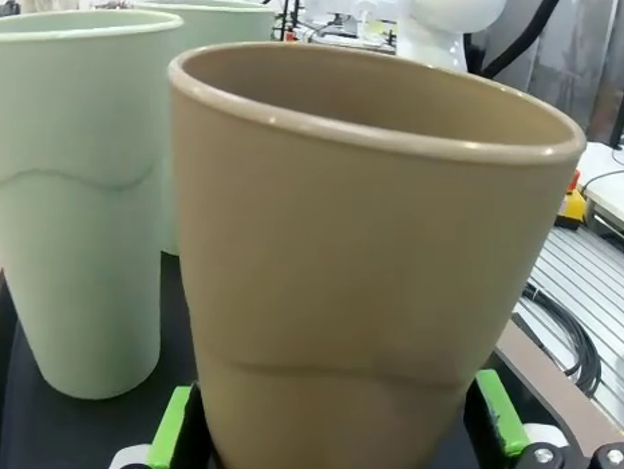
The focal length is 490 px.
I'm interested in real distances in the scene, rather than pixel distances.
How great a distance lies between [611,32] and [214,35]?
294.0 cm

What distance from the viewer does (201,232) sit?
2.95 inches

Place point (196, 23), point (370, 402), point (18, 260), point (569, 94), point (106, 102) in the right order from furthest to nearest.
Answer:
1. point (569, 94)
2. point (196, 23)
3. point (18, 260)
4. point (106, 102)
5. point (370, 402)

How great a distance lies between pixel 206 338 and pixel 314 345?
24 mm

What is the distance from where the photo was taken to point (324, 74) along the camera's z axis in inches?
4.62

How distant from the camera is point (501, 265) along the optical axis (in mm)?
70

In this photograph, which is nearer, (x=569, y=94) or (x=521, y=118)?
(x=521, y=118)

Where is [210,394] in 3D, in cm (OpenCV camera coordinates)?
(-2.2, 3.5, 10.0)

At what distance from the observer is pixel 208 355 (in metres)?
0.091

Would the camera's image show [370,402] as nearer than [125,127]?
Yes

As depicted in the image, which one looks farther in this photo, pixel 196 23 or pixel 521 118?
pixel 196 23

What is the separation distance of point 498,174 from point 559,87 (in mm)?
3267

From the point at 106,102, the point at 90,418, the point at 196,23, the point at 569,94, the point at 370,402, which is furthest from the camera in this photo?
the point at 569,94

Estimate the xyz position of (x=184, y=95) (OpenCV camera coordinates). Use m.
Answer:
(-0.019, -0.020, 0.066)

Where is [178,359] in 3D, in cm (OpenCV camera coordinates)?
(-6.7, 6.3, 23.3)

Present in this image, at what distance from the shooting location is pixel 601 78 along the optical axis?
2450mm

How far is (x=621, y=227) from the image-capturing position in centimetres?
74.3

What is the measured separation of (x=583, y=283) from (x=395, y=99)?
0.633 metres

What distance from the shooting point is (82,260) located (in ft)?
0.525

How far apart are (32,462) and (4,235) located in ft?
0.310

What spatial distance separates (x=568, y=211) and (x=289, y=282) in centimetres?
83.4

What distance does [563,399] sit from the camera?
0.227m

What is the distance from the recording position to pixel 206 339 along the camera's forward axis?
89 mm
